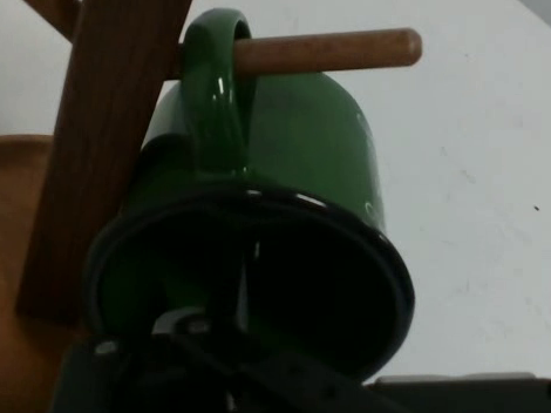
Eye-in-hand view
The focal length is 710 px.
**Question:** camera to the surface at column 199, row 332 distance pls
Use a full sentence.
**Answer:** Measured from the camera, the surface at column 199, row 332 is 138 millimetres away.

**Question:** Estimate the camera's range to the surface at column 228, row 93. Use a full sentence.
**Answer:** Measured from the camera, the surface at column 228, row 93 is 172 millimetres away.

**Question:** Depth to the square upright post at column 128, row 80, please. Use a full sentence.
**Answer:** Judging by eye, the square upright post at column 128, row 80 is 171 millimetres from the camera.

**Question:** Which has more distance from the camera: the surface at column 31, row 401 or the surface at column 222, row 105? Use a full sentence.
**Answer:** Measured from the camera, the farther of the surface at column 222, row 105 and the surface at column 31, row 401 is the surface at column 31, row 401.

